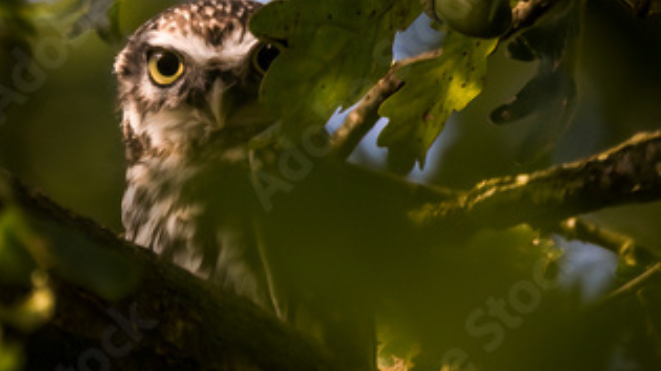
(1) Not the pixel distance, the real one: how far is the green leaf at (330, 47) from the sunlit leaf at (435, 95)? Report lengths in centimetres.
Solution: about 3 cm
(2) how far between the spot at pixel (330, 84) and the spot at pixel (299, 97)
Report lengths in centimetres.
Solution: about 1 cm
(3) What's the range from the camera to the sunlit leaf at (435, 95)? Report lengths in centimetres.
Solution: about 54 cm
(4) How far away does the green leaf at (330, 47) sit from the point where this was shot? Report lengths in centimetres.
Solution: about 53 cm
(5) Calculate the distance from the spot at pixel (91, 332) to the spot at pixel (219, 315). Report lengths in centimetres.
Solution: about 6 cm
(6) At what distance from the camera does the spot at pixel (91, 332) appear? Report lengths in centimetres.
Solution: about 50 cm
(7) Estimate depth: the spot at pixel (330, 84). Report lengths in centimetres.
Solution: about 53 cm
